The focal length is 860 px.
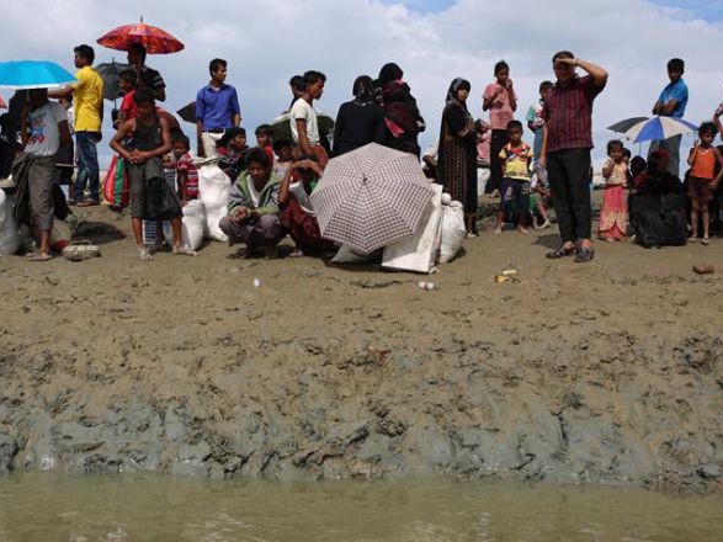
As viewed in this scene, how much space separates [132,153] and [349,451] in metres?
4.16

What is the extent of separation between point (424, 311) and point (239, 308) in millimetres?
1455

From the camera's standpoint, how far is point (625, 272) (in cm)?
758

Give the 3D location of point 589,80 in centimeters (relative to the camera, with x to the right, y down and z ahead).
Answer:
(205, -171, 787)

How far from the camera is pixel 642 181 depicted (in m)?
8.89

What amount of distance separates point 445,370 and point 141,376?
2.11 metres

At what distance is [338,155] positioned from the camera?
865 centimetres

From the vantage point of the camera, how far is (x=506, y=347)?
6073 millimetres

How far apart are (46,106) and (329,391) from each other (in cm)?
469

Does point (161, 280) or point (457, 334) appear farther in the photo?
point (161, 280)

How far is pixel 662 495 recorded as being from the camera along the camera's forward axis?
16.6 ft

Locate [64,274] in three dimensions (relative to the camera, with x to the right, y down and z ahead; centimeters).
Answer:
(-271, 3, 778)

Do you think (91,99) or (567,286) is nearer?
(567,286)

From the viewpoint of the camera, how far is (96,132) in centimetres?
973

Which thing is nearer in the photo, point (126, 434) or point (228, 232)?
point (126, 434)

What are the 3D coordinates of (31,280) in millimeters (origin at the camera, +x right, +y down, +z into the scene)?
(-2966, 83, 7635)

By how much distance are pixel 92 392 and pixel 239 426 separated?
3.70 feet

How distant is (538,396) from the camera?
5720 mm

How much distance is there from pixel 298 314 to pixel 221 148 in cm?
362

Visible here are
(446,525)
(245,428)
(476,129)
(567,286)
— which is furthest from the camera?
(476,129)

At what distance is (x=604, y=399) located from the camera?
18.7 ft

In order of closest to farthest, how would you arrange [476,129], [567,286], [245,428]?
[245,428]
[567,286]
[476,129]

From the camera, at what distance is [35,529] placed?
4503 millimetres
